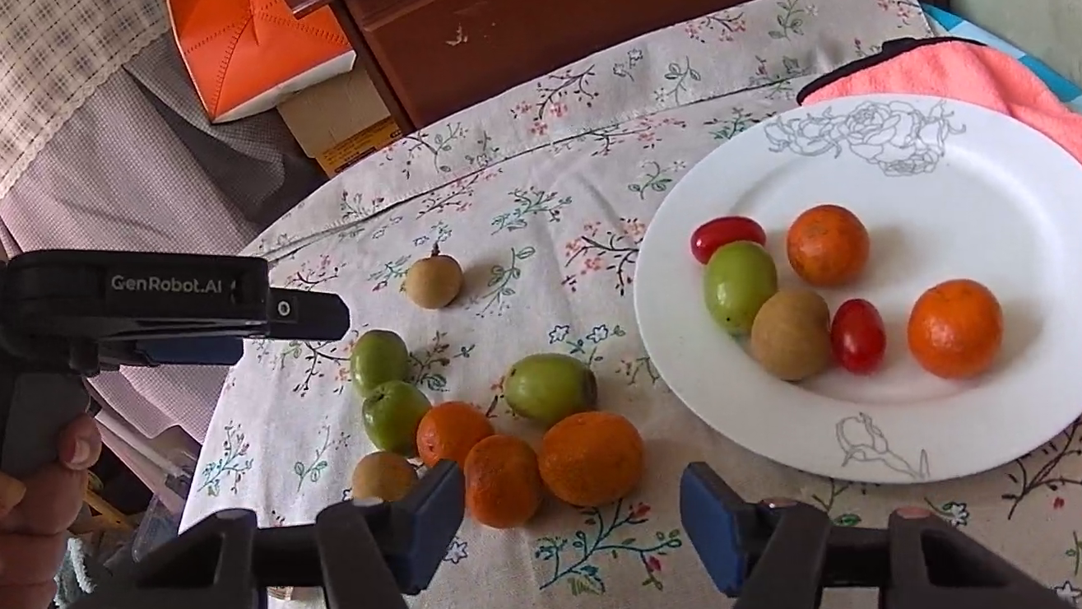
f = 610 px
what is distance of the plate to the camera
Use a full sentence.
Answer: Looking through the camera, the plate is about 18.2 centimeters away.
Teleop here, how wide is the orange so I can set the jaws? Use a full sentence.
Answer: The orange measures 3.3 centimeters across.
Between the orange at (591, 448) and the plate at (1072, 172), how far is it? Use a full sentence.
Answer: The real-world distance between the plate and the orange is approximately 22.4 centimeters.
depth from camera for the orange
Use a full sentence.
Answer: The distance from the camera to the orange is 18.4 centimeters.
